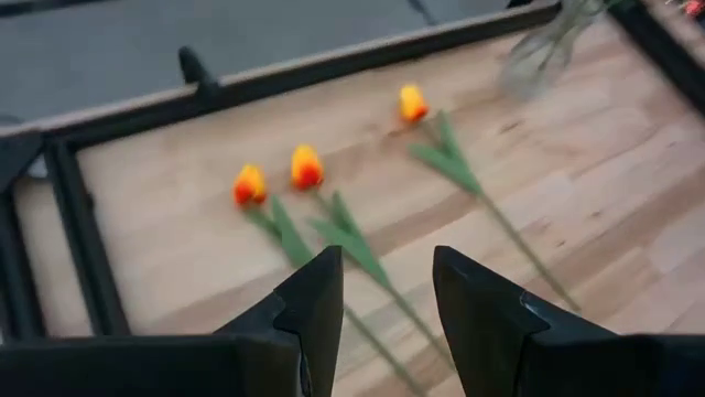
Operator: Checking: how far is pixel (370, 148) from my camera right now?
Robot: About 42.4 cm from the camera.
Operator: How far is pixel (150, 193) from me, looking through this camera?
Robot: I'd say 35.1 cm.
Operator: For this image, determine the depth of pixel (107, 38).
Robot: Looks like 141.0 cm.
